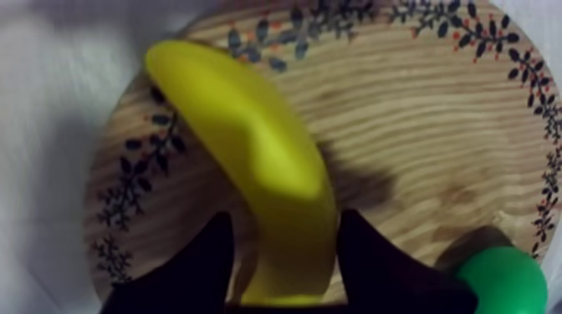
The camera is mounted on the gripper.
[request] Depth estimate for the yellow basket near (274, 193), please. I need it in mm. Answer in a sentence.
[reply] I can't see the yellow basket here.
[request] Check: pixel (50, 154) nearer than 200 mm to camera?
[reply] yes
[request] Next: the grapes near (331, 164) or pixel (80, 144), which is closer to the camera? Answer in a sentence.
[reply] The camera can't see the grapes from here.
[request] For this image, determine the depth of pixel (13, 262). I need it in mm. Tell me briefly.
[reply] Around 151 mm.
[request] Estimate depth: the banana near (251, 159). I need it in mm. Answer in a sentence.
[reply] I'd say 100 mm.
